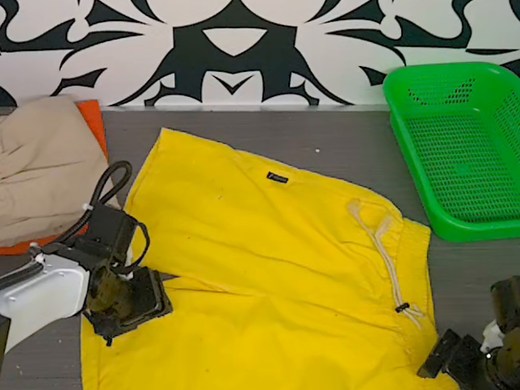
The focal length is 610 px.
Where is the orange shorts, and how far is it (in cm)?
(91, 108), 124.2 cm
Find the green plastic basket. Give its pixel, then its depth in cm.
(482, 157), 116.2 cm
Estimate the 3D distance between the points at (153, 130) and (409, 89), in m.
0.52
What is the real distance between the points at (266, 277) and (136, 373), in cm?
25.4
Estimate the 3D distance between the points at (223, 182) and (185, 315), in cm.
27.3
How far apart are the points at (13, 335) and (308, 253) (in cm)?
58.2
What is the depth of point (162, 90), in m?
1.25
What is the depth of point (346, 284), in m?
0.98
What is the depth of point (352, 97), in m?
1.28
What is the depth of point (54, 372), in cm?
89.5
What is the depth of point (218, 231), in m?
1.04
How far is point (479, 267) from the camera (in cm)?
100.6
